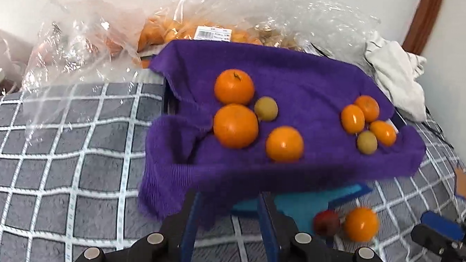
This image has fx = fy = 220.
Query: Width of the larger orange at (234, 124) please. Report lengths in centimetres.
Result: 3.9 centimetres
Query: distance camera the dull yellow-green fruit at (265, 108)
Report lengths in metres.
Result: 0.215 metres
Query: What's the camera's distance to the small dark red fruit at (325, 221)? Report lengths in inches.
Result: 5.7 inches
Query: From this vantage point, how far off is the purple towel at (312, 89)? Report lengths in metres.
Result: 0.285 metres
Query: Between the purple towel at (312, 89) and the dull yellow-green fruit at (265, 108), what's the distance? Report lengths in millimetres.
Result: 116 millimetres
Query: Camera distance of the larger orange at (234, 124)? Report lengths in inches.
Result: 7.0 inches
